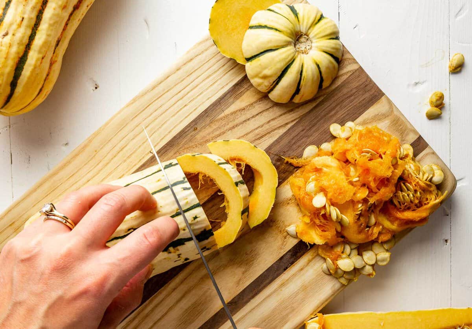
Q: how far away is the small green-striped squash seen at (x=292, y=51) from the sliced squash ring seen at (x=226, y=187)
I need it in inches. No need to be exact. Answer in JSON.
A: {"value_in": 4}
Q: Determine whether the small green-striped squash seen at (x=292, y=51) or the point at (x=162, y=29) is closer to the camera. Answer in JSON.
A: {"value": "small green-striped squash seen at (x=292, y=51)"}
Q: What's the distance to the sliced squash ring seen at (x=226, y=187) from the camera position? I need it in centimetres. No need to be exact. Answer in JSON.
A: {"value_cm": 39}
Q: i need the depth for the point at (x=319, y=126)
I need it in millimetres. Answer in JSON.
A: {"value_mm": 430}
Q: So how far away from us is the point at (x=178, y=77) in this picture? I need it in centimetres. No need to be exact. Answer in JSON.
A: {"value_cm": 43}
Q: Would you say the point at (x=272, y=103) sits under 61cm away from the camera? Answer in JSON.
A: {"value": true}
